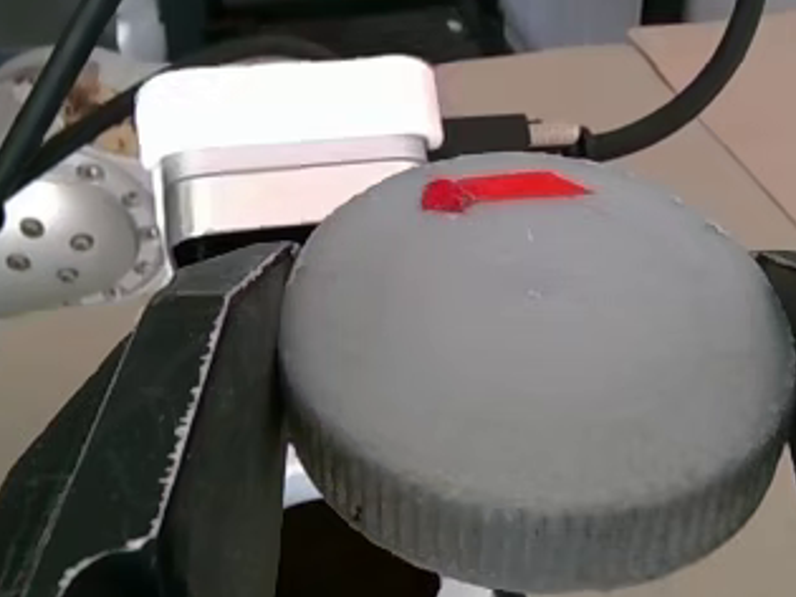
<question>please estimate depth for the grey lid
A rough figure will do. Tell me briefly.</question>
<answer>The range from the camera to the grey lid is 3 inches.</answer>
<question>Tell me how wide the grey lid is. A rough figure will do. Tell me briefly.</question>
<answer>The grey lid is roughly 2 inches across.</answer>
